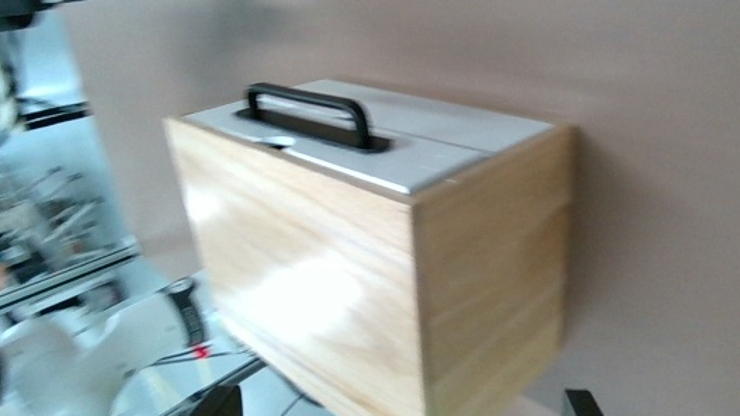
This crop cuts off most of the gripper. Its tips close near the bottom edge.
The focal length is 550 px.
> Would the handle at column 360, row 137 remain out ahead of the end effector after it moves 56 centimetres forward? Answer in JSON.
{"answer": false}
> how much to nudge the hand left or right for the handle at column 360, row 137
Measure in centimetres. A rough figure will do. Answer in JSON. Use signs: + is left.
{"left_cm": 5}
